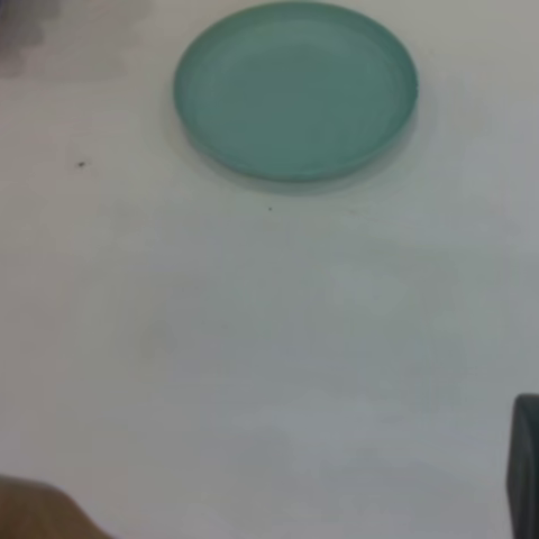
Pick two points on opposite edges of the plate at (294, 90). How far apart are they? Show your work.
Physical span ≈ 22.8 cm
Edges: (174, 91), (417, 91)
Apparent span = 417 - 174 = 243 px
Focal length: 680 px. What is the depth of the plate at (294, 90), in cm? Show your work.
Depth = focal length * physical span / apparent span = 680 * 22.8 / 243 = 63.8 cm
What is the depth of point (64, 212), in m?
0.584
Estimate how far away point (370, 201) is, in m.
0.597
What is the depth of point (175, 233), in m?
0.575
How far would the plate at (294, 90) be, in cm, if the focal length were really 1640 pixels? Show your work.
Depth = focal length * physical span / apparent span = 1640 * 22.8 / 243 = 153.9 cm
